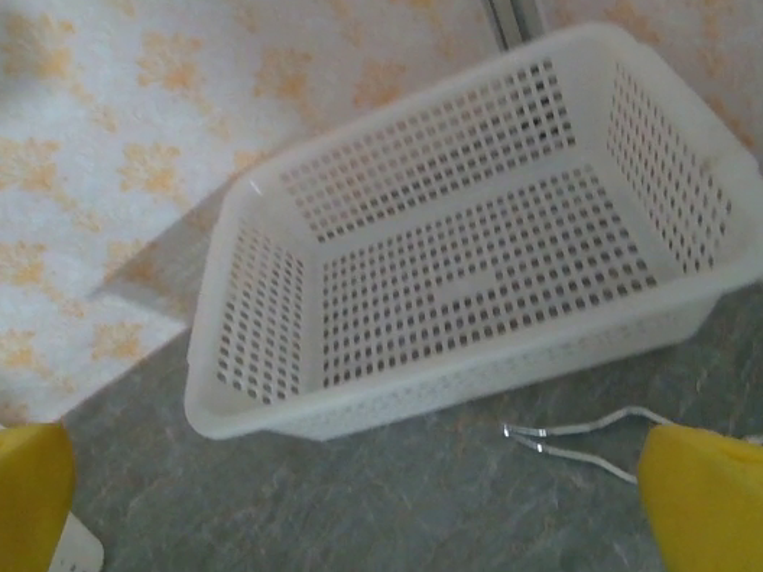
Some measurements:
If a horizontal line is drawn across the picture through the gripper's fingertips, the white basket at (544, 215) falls above it.
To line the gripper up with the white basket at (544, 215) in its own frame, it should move 15.4 centimeters to the right and 11.3 centimeters down.
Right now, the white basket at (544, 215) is 40.5 centimeters from the gripper tips.
